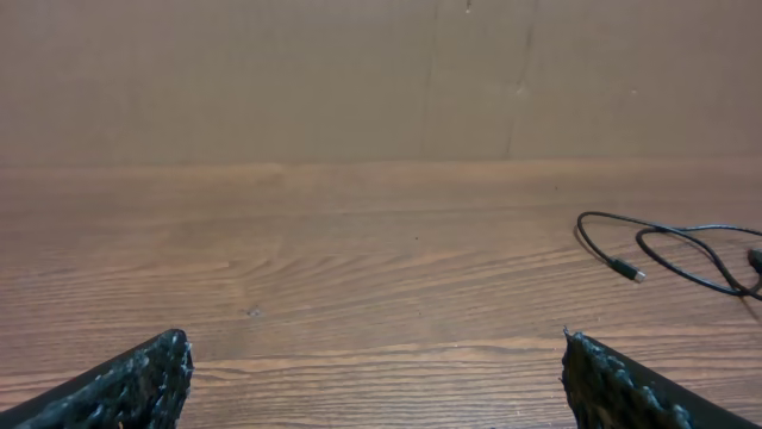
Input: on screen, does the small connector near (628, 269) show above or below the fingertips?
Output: above
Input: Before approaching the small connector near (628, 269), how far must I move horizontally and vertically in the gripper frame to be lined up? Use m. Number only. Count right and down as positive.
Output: [0.247, 0.147]
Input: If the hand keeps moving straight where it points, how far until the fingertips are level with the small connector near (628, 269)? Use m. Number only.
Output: 0.252
